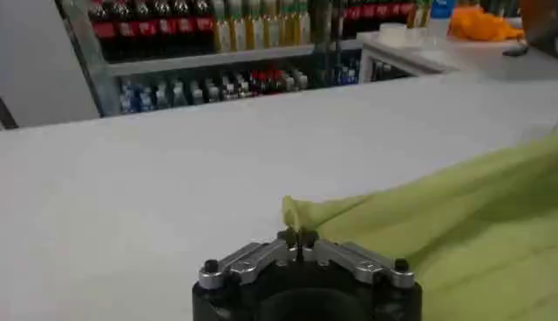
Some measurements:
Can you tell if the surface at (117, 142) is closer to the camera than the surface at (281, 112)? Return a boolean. true
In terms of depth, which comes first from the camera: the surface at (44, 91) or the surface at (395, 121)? the surface at (395, 121)
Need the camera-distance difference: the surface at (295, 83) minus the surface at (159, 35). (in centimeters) 30.5 cm
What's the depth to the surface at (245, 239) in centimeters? 28.7 cm
